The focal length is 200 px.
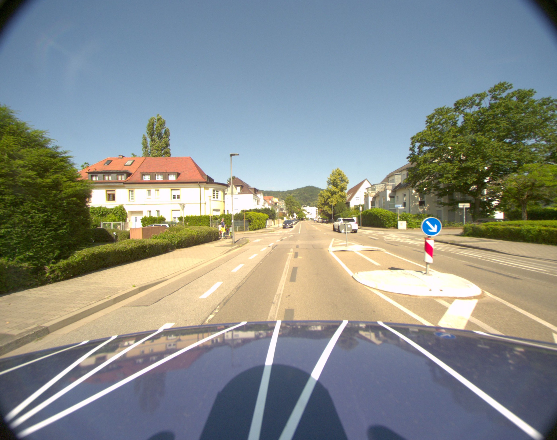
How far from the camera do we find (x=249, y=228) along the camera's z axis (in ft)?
84.4

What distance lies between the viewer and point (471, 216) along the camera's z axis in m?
26.9

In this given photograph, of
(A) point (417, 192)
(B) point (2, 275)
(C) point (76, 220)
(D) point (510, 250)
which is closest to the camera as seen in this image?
(B) point (2, 275)

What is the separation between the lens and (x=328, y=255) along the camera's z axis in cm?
786

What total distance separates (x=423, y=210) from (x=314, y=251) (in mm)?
28348

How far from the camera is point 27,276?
14.5ft

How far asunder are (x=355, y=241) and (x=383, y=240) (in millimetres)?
2308

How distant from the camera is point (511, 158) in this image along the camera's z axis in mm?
19293

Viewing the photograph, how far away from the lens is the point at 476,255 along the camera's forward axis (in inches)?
298

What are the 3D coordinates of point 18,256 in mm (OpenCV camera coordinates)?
(-5619, 797, 4267)

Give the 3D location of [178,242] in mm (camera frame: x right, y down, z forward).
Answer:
(-5007, 1131, 9866)

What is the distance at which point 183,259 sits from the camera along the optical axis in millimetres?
8461

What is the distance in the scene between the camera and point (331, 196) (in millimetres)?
68339

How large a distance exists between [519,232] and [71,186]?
66.0 ft

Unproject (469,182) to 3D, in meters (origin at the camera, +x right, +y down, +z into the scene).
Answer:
(21.53, -4.16, 22.08)

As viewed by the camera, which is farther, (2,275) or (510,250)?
(510,250)

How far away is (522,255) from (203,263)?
12809mm

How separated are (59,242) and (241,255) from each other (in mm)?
5884

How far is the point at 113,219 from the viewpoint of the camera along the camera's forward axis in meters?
27.0

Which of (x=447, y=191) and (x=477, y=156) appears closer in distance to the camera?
(x=477, y=156)

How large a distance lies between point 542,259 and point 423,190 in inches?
796

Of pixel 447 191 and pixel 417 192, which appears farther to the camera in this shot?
pixel 417 192

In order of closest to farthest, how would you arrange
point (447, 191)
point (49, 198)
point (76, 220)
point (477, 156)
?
1. point (49, 198)
2. point (76, 220)
3. point (477, 156)
4. point (447, 191)
